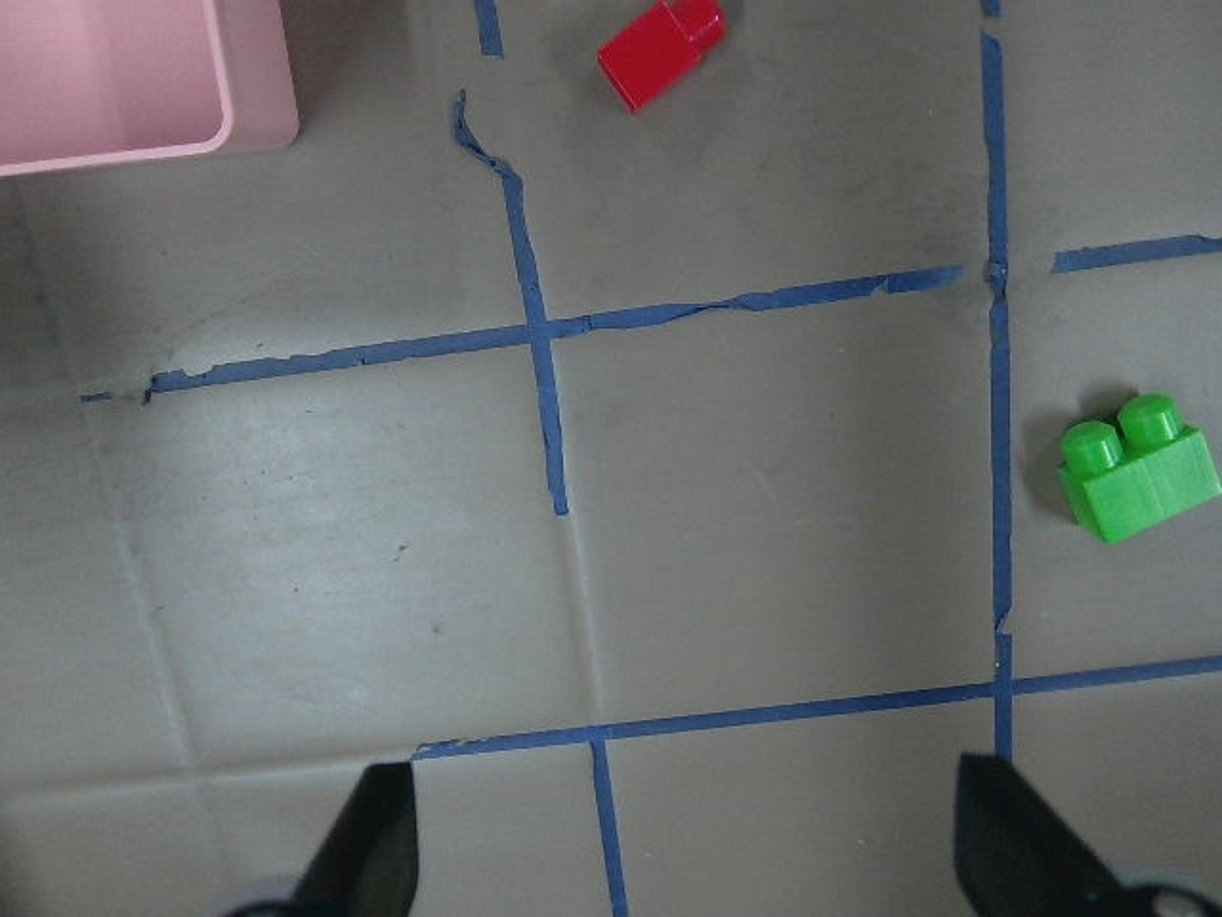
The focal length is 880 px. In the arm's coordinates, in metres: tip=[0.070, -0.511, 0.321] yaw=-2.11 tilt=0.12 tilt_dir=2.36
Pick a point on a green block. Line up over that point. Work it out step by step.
Green block: pixel (1127, 482)
Going straight down, the gripper lands at: (655, 443)
Offset right in the image ≈ 0.240 m
Offset up in the image ≈ -0.017 m
Image right, in the arm's axes = (cos(yaw), sin(yaw)) = (cos(-2.11), sin(-2.11)) = (-0.513, -0.858)
Image up, in the arm's axes = (-sin(yaw), cos(yaw)) = (0.858, -0.513)
Move = offset right * image right + offset up * image up = 0.240 * (-0.513, -0.858) + (-0.017) * (0.858, -0.513) = (-0.138, -0.197) m
Target = tip + move = (0.070, -0.511) + (-0.138, -0.197) = (-0.068, -0.708) m
Distance to move = sqrt((-0.138)^2 + (-0.197)^2) = 0.241 m
Already lined up (within 0.02 m)? 0.241 >= 0.02, so no
